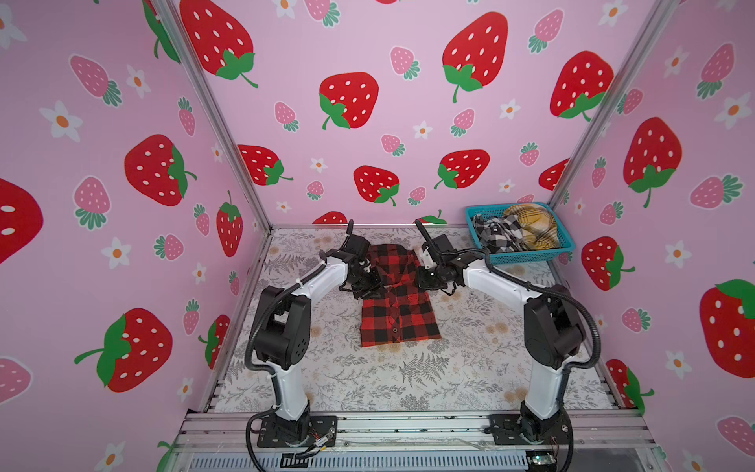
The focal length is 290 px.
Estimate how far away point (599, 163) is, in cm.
93.0
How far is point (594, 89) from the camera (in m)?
0.856
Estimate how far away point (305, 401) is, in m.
0.664
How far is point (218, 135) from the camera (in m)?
0.913
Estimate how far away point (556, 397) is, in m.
0.602
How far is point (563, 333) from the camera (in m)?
0.524
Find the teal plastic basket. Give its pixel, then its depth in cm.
(523, 232), 110.2 cm
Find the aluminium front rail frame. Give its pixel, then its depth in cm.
(209, 441), 74.0 cm
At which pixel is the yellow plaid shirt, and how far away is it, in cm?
(539, 229), 108.7 cm
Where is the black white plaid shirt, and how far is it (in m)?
(503, 234), 1.076 m
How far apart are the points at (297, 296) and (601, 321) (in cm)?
95.1
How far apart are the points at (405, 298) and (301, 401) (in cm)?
42.7
